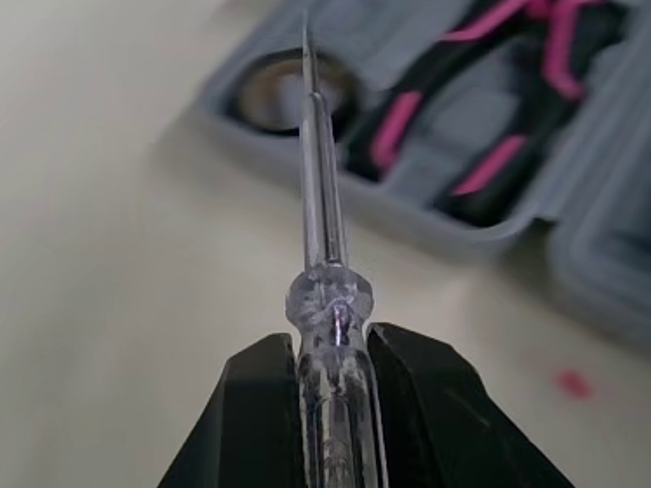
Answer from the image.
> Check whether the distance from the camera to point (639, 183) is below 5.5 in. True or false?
False.
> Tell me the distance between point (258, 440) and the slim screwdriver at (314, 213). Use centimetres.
5.2 cm.
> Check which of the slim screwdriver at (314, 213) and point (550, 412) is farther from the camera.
Point (550, 412).
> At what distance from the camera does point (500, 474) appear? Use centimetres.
6.5 cm.
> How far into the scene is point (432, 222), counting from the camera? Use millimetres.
202 mm.
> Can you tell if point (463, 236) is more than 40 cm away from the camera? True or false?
False.
